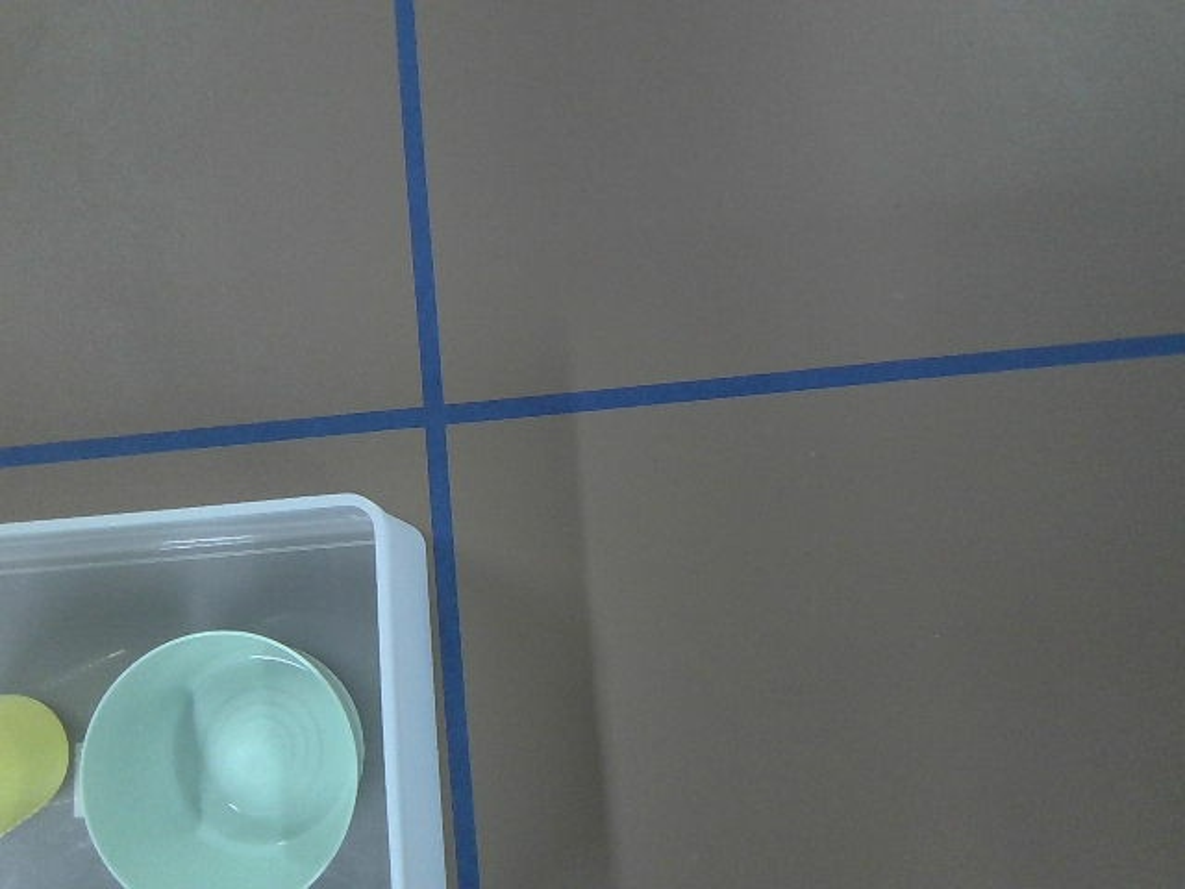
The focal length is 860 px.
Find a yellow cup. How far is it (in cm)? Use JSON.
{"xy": [34, 751], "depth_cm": 38.8}
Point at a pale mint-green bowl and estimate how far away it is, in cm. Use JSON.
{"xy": [219, 769], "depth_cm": 40.9}
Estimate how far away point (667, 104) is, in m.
0.434
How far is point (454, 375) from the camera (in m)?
0.425
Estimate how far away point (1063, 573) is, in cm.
40.4
